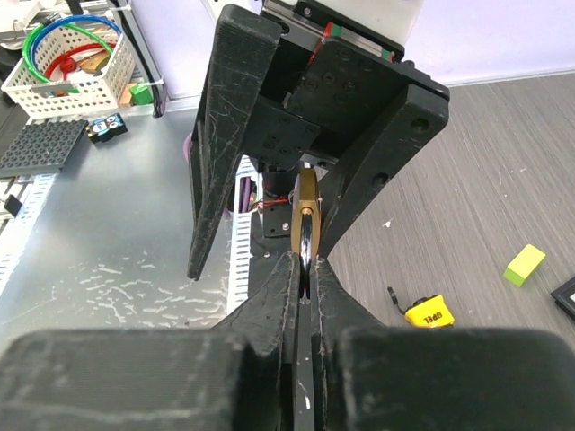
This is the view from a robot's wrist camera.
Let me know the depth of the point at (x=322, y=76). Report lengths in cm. 16.4 centimetres
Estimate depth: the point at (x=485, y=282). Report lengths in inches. 19.2 inches
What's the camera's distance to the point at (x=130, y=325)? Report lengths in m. 0.520 metres
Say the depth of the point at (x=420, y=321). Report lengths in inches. 17.4 inches
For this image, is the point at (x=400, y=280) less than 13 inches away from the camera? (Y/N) N
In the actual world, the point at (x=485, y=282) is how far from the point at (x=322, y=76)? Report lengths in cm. 43.0 centimetres
